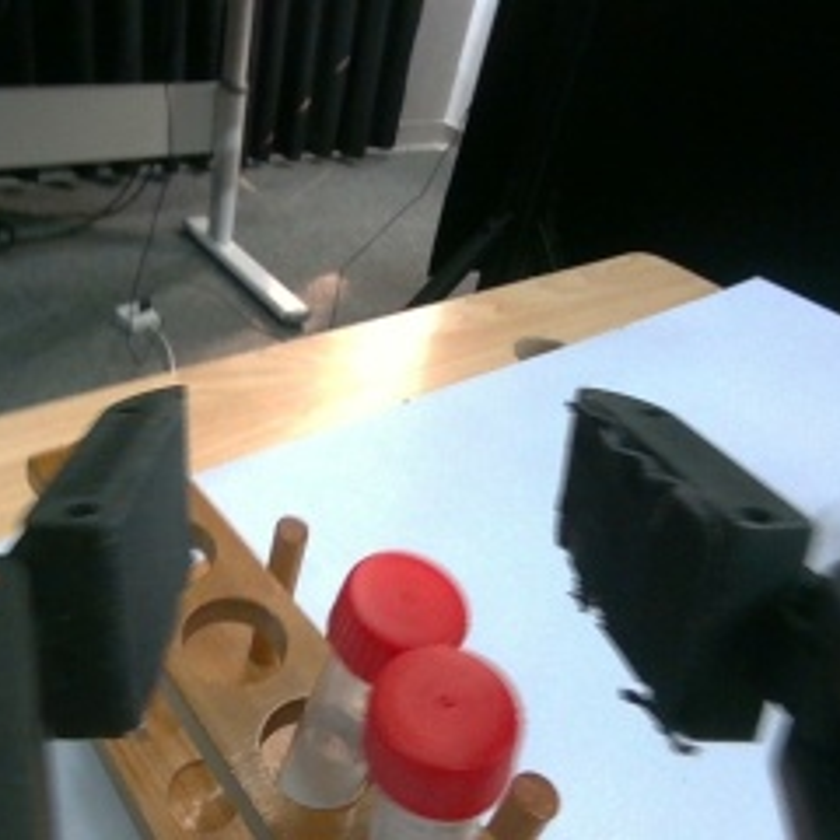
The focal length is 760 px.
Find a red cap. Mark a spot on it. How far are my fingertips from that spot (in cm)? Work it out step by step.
Where the fingertips would meet: pixel (372, 471), depth ~ 11.4 cm
Red cap: pixel (446, 708), depth ~ 10.1 cm
Ahead = object depth - fingertip depth = 10.1 - 11.4 = -1.3 cm
Right of the fingertips ~ 0.9 cm
Down from the fingertips ~ 3.1 cm
Straight-line distance = sqrt(ahead**2 + right**2 + down**2) = sqrt((-1.3)**2 + 0.9**2 + 3.1**2) = 3.5 cm
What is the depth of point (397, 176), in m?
2.51
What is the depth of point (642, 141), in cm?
131.2
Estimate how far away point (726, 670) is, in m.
0.07
